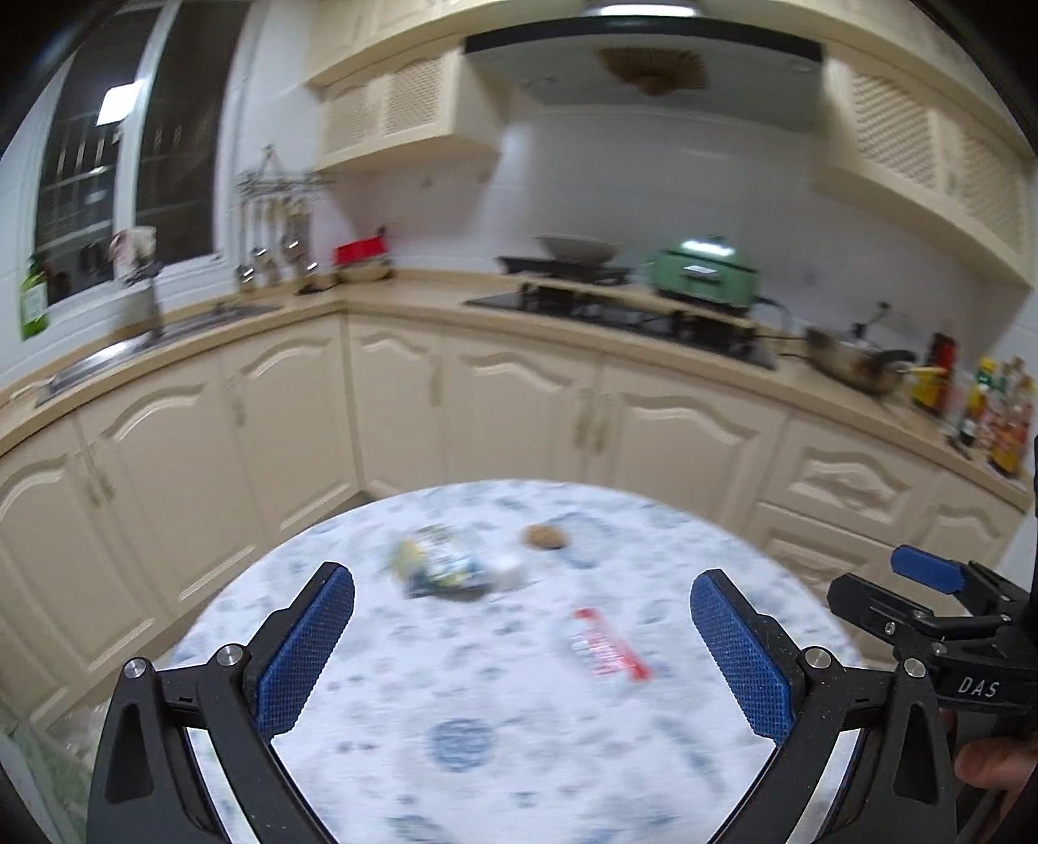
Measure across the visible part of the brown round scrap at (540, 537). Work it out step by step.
Physical span ≈ 3.9 cm
Endpoints: (523, 537), (566, 537)
Span in pixels = 566 - 523 = 43 px
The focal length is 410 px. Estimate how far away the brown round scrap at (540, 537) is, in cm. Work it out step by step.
Depth = focal length × physical span / span in pixels = 410 × 3.9 / 43 = 37.2 cm
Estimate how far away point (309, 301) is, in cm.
110.7
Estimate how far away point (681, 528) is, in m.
0.391
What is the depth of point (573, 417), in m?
0.958
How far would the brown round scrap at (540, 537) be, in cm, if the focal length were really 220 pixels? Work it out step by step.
Depth = focal length × physical span / span in pixels = 220 × 3.9 / 43 = 20.0 cm
